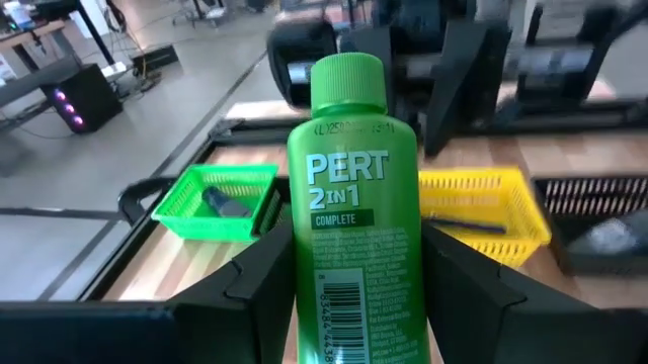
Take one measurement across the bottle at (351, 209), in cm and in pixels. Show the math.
True size ≈ 3.4 cm
Edges: (293, 212), (418, 206)
Size in the image = √((418 − 293)² + (212 − 206)²) = 125 px
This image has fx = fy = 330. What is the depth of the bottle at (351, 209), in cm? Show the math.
Depth = focal length × true size ÷ size in the image = 330 × 3.4 ÷ 125 = 9.0 cm
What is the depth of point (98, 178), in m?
2.357
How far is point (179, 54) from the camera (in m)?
4.432
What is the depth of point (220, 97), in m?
3.141
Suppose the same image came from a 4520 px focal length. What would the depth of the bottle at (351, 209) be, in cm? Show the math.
Depth = focal length × true size ÷ size in the image = 4520 × 3.4 ÷ 125 = 122.9 cm
